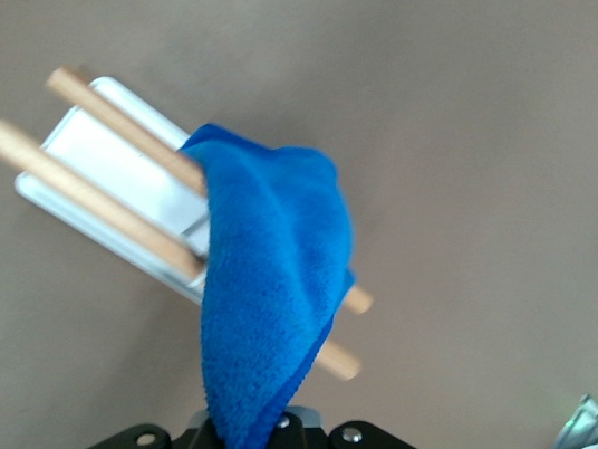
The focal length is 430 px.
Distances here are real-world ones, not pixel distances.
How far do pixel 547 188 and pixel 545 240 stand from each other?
0.197 ft

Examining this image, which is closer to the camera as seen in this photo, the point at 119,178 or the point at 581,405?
the point at 119,178

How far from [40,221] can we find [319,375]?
0.275m

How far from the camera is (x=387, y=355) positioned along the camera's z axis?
0.438 m

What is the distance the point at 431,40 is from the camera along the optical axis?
0.420 meters

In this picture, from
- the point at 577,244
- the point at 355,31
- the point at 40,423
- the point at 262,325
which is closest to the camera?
the point at 262,325

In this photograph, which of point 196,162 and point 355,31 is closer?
point 196,162

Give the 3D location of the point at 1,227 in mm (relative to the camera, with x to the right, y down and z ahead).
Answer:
(-217, 2, 308)

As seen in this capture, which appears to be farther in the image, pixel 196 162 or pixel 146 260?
pixel 146 260

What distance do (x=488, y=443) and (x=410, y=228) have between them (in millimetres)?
279

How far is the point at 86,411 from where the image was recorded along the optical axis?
1.118ft

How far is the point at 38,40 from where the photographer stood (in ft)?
1.003

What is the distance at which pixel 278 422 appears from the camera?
11.6cm

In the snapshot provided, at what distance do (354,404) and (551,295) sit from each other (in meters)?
0.273

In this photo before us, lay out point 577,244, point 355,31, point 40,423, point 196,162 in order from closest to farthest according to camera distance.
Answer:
point 196,162 < point 40,423 < point 355,31 < point 577,244

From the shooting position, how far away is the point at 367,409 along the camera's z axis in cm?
43.5

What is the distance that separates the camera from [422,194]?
17.06 inches

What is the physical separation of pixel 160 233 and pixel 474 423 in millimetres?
439

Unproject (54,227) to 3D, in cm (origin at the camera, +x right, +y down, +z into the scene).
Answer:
(-18.5, 0.2, 32.0)

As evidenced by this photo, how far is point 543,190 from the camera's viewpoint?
19.33 inches

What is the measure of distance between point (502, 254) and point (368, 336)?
0.181 metres

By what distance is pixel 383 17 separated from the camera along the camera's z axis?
1.313 ft

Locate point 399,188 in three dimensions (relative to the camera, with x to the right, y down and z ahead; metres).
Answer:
(0.098, -0.035, 0.424)
